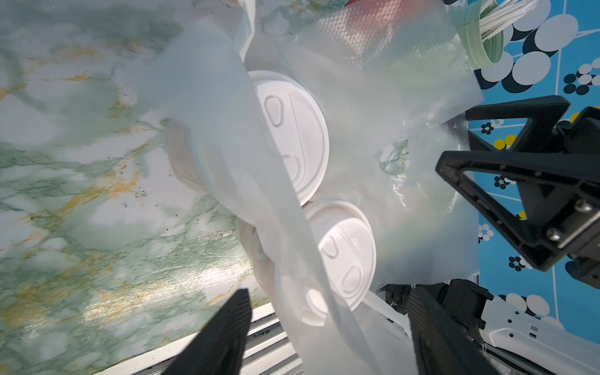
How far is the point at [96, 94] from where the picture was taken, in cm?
about 24.7 centimetres
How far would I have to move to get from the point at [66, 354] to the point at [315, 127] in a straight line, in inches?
about 12.0 inches
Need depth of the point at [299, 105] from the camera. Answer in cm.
about 15.1 centimetres
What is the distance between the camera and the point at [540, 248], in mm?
about 129 millimetres
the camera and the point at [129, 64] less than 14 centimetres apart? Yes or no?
no
